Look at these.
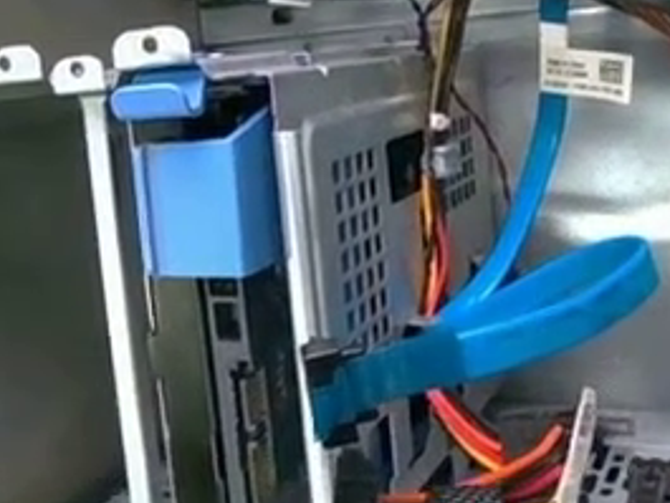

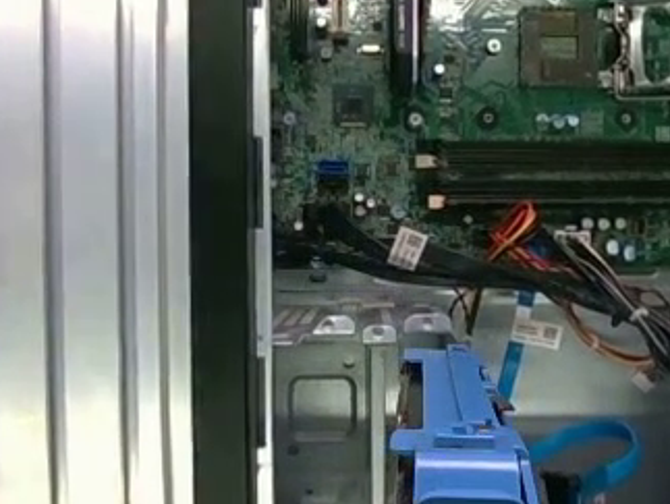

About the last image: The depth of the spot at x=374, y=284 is 443 millimetres.
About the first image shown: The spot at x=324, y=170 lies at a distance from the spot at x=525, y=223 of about 78 millimetres.
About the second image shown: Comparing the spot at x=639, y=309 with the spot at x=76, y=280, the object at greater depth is the spot at x=76, y=280.
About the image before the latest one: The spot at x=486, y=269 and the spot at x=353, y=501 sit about 109 millimetres from each other.
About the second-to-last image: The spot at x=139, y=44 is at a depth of 186 millimetres.
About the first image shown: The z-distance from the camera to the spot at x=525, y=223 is 264 millimetres.
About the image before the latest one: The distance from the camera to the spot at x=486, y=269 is 264 millimetres.
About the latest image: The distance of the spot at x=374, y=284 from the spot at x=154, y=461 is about 156 millimetres.
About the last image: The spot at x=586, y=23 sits 429 millimetres from the camera.
